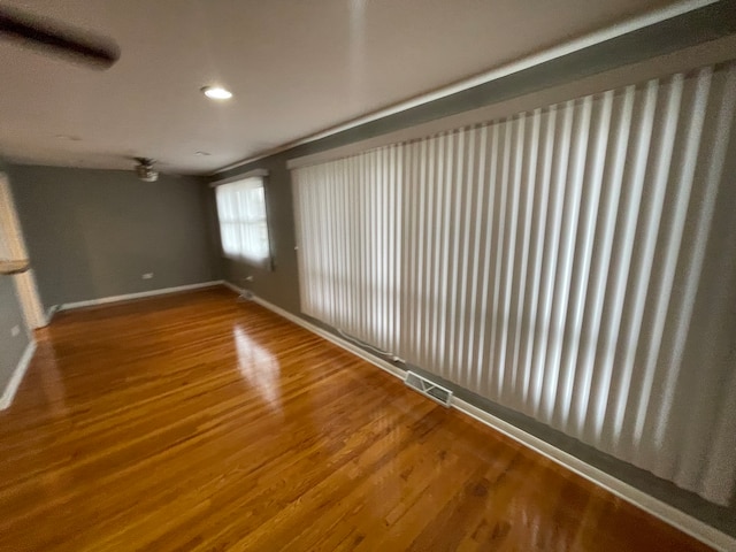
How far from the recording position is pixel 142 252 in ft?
17.1

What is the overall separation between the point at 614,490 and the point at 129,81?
347 centimetres

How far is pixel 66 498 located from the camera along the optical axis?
4.89ft

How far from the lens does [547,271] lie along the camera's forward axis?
1549 millimetres

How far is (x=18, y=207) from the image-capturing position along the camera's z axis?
4129 mm

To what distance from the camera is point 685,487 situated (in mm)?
1256

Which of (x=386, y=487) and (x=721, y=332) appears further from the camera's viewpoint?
(x=386, y=487)

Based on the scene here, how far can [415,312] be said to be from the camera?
7.59 feet

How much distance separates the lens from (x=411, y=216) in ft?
7.20

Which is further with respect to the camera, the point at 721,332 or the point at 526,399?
the point at 526,399

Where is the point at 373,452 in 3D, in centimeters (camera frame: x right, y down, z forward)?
(3, 109, 177)

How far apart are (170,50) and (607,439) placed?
2850mm

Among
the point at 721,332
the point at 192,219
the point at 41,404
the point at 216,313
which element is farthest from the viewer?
the point at 192,219

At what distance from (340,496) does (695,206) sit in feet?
6.70

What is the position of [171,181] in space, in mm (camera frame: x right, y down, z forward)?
(-3711, -1796, 5426)

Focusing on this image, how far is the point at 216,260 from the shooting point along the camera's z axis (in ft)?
20.1

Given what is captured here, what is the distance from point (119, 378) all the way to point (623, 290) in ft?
12.4

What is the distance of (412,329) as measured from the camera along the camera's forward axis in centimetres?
235

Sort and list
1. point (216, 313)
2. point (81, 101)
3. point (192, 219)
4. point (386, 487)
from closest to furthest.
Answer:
1. point (386, 487)
2. point (81, 101)
3. point (216, 313)
4. point (192, 219)

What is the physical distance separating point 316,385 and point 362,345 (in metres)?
0.66

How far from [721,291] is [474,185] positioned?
1.15m

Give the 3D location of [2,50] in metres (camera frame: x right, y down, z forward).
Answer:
(-1.60, -0.99, 1.25)

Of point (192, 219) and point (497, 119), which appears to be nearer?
point (497, 119)
